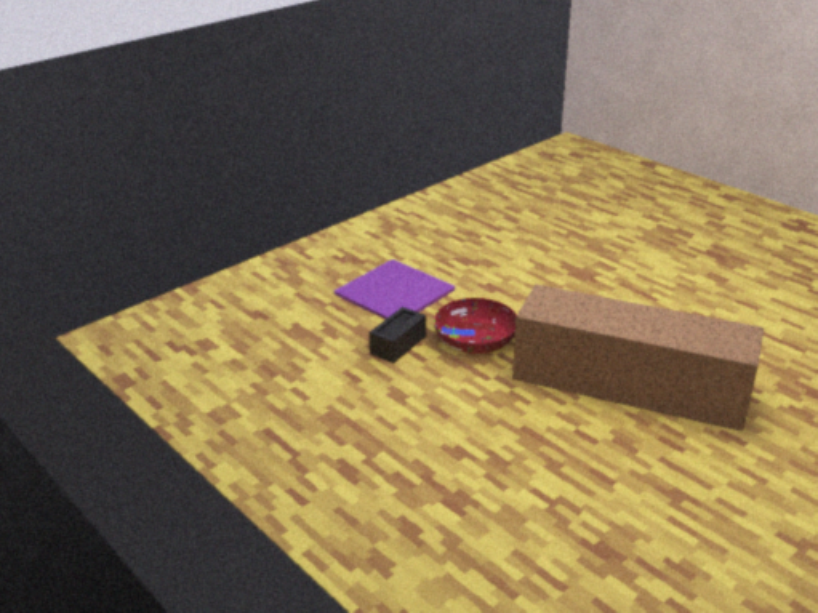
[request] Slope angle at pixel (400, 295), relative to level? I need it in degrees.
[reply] 0
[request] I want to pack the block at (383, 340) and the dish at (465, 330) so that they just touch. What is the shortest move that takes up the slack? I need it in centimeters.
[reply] 0.9
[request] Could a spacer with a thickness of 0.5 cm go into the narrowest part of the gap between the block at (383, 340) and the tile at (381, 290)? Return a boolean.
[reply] true
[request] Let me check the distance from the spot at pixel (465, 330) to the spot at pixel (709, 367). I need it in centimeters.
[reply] 28.7
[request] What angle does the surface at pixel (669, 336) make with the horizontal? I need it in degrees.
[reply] 0
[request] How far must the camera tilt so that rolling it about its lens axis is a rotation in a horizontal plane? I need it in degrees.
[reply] 58
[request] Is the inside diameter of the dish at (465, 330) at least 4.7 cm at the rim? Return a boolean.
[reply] true
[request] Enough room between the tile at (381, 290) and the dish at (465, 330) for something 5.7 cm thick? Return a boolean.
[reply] false
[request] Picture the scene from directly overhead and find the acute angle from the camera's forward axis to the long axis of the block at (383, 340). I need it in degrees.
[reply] 35
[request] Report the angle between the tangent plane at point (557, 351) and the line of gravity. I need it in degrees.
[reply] 0
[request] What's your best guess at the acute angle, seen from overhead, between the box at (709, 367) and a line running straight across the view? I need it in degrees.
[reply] 23
